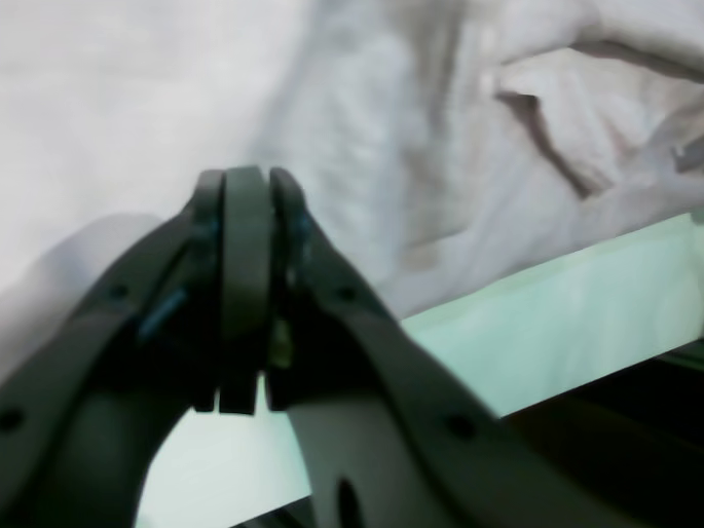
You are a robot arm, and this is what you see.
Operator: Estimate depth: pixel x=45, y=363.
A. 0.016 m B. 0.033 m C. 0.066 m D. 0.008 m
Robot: C.
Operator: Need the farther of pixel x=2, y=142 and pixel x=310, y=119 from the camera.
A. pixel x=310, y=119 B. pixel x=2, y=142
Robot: A.
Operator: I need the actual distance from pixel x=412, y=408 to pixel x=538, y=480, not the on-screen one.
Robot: 0.014 m
